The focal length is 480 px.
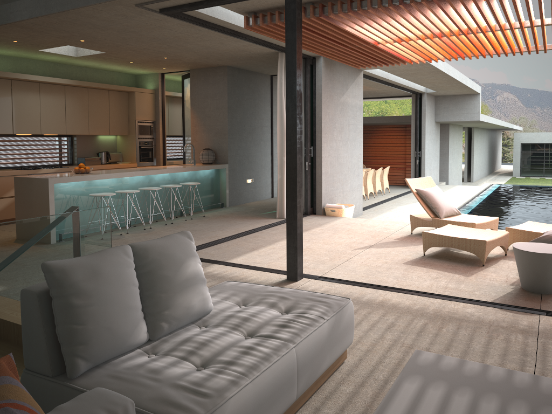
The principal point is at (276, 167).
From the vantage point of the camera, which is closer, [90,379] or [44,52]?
[90,379]

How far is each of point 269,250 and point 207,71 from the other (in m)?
5.28

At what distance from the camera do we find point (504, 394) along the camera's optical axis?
2140 mm

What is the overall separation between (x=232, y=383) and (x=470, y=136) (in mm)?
27285

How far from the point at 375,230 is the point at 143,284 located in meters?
5.44

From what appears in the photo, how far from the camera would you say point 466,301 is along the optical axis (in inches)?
161

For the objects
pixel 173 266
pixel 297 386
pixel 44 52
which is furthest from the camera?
pixel 44 52

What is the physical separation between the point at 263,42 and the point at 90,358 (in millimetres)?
6056

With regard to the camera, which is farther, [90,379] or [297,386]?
[297,386]

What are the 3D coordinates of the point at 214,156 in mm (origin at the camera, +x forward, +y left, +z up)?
(10001, 1285, 219)

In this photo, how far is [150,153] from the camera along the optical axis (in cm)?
1088

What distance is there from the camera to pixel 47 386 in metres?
2.04

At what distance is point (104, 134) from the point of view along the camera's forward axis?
10.0 m

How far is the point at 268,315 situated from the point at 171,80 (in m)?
10.3

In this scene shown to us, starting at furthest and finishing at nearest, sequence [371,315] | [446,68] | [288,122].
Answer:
[446,68], [288,122], [371,315]

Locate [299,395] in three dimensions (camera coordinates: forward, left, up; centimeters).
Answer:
(238, -12, -114)

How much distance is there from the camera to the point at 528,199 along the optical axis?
13435 mm

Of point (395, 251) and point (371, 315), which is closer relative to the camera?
point (371, 315)

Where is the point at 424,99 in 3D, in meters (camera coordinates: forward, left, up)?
(15.94, -4.97, 2.26)

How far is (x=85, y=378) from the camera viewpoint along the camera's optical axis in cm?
202

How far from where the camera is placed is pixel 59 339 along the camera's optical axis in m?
2.02

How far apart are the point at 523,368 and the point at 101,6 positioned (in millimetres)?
5339

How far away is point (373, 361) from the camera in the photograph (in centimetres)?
300
